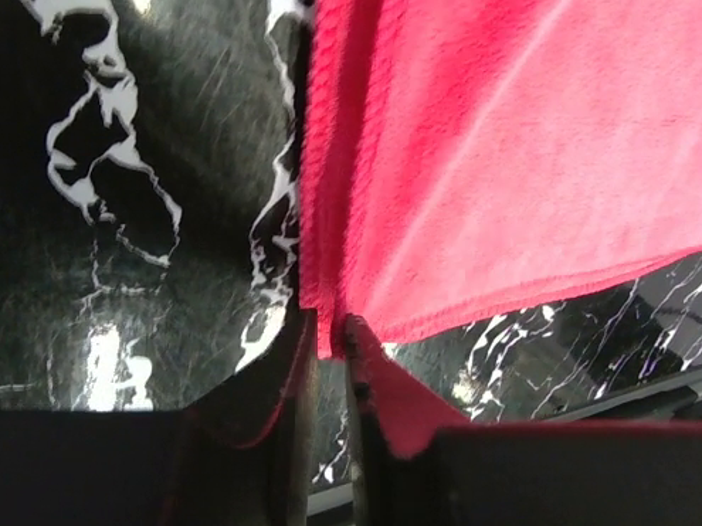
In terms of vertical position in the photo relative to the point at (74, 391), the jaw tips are further up.
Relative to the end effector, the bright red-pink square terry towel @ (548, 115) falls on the right.
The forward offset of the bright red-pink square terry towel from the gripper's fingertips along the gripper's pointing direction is 5.2 centimetres.
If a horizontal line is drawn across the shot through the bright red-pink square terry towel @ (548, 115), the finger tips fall below it.
